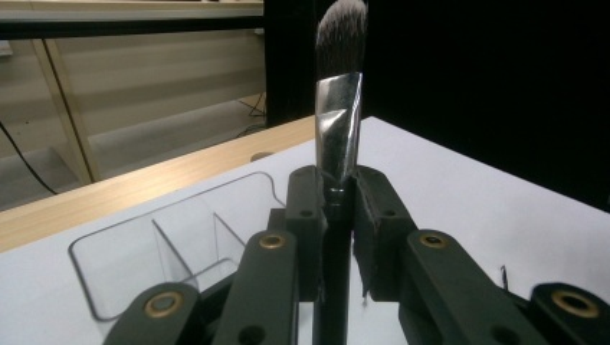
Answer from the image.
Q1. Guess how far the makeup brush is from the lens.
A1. Measured from the camera, the makeup brush is 8.3 cm away.

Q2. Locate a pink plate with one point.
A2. I'd need a view that shows the pink plate, and this one doesn't.

